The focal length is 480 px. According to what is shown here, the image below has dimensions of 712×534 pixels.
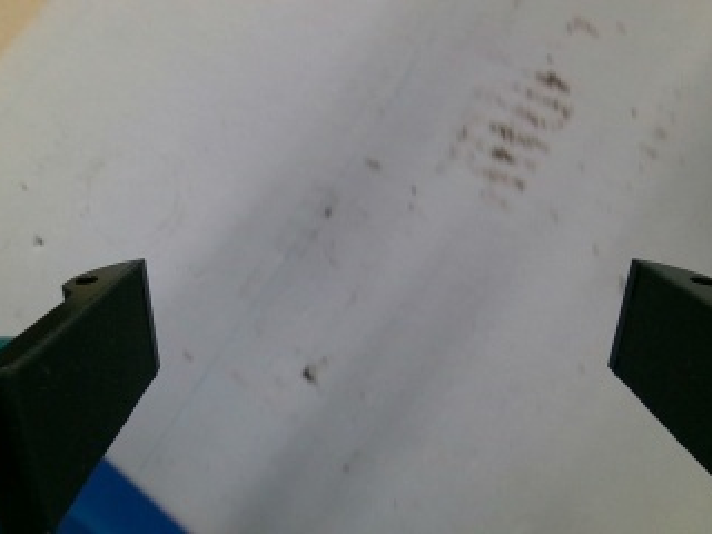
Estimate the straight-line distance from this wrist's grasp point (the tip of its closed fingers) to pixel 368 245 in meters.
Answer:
0.113

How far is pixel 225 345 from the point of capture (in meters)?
0.221

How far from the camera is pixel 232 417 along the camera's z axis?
0.214 metres

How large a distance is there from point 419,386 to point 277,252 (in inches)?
3.51

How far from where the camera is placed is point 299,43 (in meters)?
0.251

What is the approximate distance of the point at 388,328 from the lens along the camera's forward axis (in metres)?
0.217

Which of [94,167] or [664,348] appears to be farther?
[94,167]

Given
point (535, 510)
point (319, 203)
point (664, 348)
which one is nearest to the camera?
point (664, 348)

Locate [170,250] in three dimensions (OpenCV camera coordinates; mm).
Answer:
(-91, -8, 232)

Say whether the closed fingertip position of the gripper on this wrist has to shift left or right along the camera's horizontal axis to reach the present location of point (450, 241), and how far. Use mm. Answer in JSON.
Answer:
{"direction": "right", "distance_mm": 37}

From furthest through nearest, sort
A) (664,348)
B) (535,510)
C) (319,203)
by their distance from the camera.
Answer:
(319,203)
(535,510)
(664,348)

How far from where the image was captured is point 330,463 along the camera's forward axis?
0.208 m

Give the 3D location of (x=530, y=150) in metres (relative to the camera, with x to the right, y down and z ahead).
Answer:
(0.082, -0.055, 0.230)

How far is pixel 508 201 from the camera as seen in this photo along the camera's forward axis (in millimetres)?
225

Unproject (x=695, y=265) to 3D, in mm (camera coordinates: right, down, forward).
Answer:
(147, 0, 213)

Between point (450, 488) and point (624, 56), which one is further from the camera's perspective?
point (624, 56)

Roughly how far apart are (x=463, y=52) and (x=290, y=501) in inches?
8.93

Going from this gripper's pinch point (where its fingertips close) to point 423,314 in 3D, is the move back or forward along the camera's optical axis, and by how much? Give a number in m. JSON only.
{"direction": "forward", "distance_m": 0.104}

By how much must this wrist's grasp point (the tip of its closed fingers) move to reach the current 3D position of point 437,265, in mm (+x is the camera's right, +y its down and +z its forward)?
(31, -8, 108)

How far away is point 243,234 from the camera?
0.231 m

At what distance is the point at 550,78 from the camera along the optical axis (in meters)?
0.236

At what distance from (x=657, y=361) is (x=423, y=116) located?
0.174 meters

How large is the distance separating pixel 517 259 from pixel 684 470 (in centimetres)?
10.7

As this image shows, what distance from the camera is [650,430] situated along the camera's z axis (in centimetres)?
20.2

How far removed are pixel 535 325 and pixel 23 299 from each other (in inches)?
9.62

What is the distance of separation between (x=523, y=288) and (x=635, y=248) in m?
0.052
